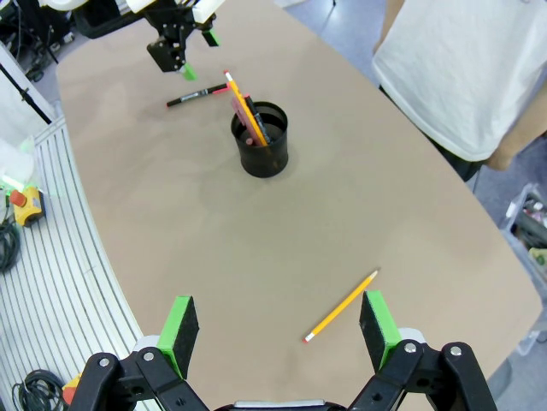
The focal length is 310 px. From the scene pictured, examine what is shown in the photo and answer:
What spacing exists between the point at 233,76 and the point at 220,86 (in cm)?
4.0

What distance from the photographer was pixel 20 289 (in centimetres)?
59.9

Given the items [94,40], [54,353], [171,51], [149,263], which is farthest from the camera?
[94,40]

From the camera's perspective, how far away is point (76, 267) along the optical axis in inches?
24.26

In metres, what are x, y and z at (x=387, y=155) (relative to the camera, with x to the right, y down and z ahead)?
(0.202, -0.103, 0.519)

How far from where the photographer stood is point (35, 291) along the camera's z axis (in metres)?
0.598

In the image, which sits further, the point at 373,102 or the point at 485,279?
the point at 373,102

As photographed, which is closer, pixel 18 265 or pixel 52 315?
pixel 52 315

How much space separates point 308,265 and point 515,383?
1.623 meters

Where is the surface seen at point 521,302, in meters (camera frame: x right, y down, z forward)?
(0.445, 0.160, 0.412)

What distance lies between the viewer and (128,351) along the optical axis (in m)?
0.551

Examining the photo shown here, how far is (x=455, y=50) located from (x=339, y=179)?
354mm

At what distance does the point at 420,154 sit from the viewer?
0.516 m

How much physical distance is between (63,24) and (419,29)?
3023mm

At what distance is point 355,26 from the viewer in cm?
198.1

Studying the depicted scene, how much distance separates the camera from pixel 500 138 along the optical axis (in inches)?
21.41

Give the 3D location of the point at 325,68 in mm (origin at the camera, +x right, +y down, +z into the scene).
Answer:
(107, -301, 594)

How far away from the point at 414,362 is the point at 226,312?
1.285 ft

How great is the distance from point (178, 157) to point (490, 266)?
1.930ft

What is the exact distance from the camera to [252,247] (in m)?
0.478

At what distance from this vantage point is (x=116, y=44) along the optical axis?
2.221ft

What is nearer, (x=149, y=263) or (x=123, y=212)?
(x=149, y=263)

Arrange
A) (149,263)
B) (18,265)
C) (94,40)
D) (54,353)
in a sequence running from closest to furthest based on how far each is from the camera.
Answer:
(149,263) < (54,353) < (18,265) < (94,40)
